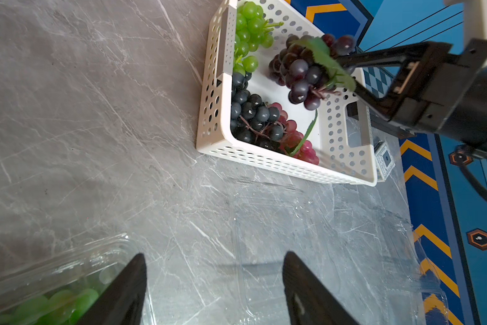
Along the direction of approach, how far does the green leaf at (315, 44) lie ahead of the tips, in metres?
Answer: Still 0.210 m.
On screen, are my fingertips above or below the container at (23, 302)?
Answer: The fingertips appear above the container at (23, 302) in the picture.
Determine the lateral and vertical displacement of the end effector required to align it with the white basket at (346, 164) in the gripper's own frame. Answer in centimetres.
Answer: To line the gripper up with the white basket at (346, 164) in its own frame, it should move 22.7 cm right and 10.5 cm down.
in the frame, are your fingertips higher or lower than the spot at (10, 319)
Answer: In the frame, the fingertips appear higher than the spot at (10, 319).
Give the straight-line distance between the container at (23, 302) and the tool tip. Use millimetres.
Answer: Around 172 mm to the container at (23, 302).
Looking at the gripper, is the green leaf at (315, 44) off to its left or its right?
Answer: Pretty sure it's right.
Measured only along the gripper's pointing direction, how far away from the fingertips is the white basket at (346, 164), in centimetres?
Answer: 24.9 cm forward.
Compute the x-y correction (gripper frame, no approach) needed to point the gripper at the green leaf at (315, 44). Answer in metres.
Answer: The sideways and vertical offset from the gripper's axis to the green leaf at (315, 44) is 0.118 m right and 0.077 m up.
